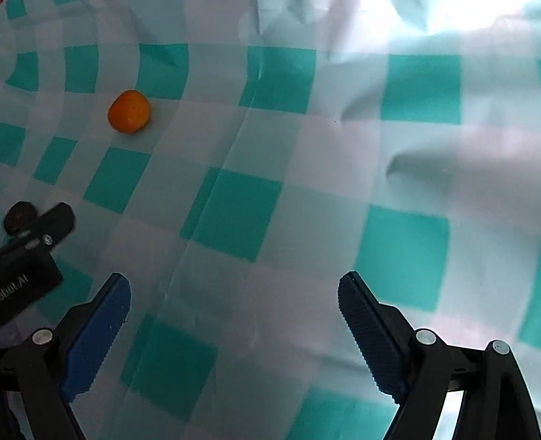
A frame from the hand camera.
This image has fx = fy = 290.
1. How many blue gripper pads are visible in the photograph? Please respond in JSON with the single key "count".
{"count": 2}
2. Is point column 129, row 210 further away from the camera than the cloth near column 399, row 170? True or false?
True.
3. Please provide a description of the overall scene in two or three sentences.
A surface is covered with a creased teal and white checked covering, on which a small, round orange object rests towards the upper left. Black gripper parts with blue pads enter the view from the lower left and lower right.
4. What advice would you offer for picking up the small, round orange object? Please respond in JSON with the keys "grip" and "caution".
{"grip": "Close the fingers slowly on opposite sides of the object, near its middle.", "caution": "Use light force, as it may roll away or be soft, and avoid pinching the covering beneath it."}
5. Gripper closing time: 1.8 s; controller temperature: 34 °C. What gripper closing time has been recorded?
The recorded gripper closing time is 1.8 s.
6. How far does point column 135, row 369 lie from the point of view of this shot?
Point column 135, row 369 sits about 15.9cm away.
